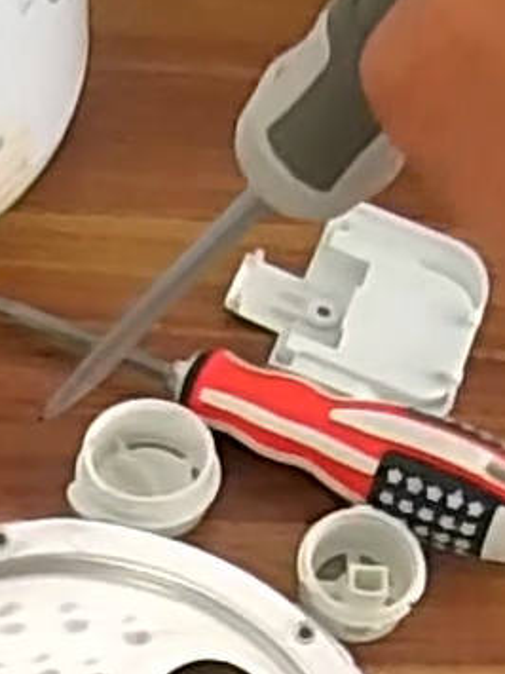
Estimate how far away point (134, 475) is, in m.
0.391
